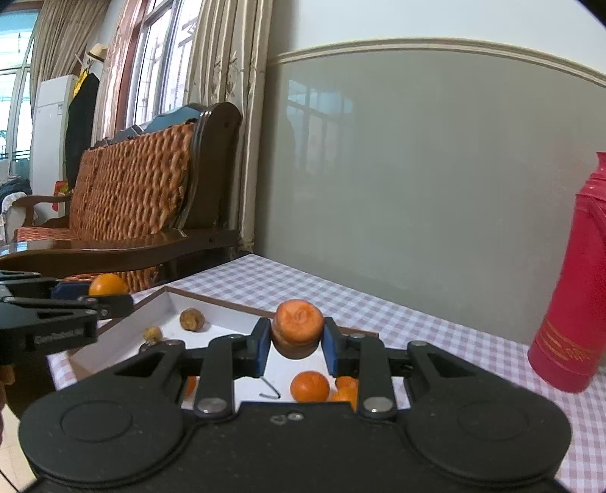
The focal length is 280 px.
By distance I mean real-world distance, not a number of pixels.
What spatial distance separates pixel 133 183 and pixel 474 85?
99.7cm

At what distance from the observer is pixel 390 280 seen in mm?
587

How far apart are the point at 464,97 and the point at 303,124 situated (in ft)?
1.257

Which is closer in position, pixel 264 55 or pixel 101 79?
pixel 264 55

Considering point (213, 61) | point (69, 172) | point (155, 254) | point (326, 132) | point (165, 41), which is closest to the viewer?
point (155, 254)

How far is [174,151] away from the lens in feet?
2.224

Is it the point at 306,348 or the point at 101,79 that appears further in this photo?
the point at 101,79

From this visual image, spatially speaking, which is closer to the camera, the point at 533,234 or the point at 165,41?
the point at 533,234

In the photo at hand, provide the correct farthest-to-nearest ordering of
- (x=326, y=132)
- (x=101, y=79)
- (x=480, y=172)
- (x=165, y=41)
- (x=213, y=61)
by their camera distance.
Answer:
(x=101, y=79) → (x=165, y=41) → (x=213, y=61) → (x=326, y=132) → (x=480, y=172)

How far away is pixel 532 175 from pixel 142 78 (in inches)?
88.58

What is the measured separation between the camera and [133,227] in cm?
75.7

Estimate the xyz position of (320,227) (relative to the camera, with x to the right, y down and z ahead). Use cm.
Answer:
(5.9, -7.1, 67.3)

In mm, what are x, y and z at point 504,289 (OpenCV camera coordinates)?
(401, 61, 434)

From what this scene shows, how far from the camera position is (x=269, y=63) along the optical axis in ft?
2.169

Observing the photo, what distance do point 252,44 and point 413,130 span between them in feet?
1.678

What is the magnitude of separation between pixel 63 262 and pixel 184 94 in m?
0.693

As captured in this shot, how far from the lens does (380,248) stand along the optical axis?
0.588 m

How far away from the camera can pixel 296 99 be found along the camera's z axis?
2.097ft

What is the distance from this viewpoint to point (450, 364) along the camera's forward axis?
0.074 metres

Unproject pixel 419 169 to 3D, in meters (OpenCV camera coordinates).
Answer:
(0.244, -0.172, 0.502)

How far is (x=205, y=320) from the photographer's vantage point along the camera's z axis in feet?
1.351

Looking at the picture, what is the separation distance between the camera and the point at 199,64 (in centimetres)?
70.7

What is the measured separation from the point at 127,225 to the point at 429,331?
2.905ft
